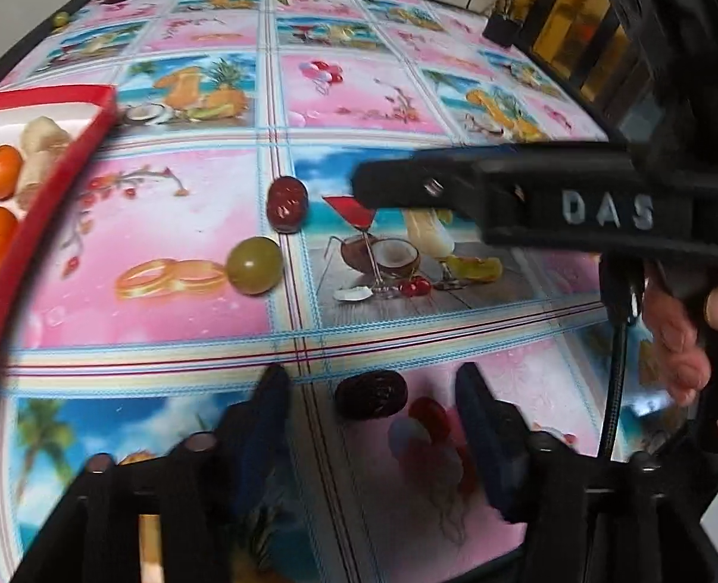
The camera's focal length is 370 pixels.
sensor-to-dark date at (371, 394) distance: 132 mm
the spot at (511, 452) camera range: 75 mm
the spot at (459, 121) camera distance: 287 mm
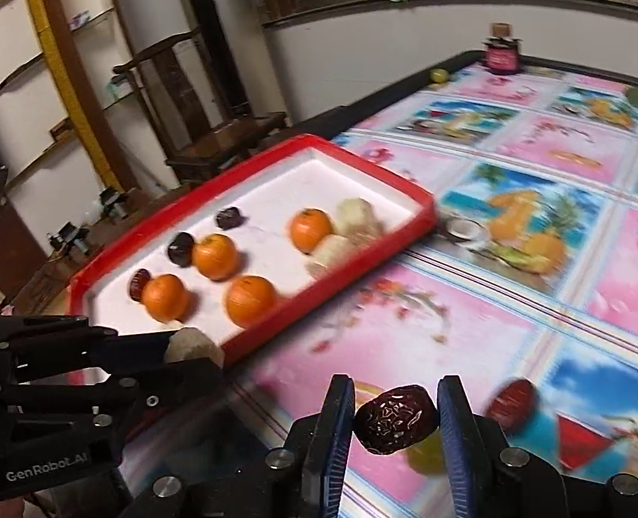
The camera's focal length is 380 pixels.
sensor-to-wrinkled dark date at (397, 420) distance: 104 mm
the spot at (441, 89) camera range: 520 mm
the tray at (284, 309) camera distance: 227 mm
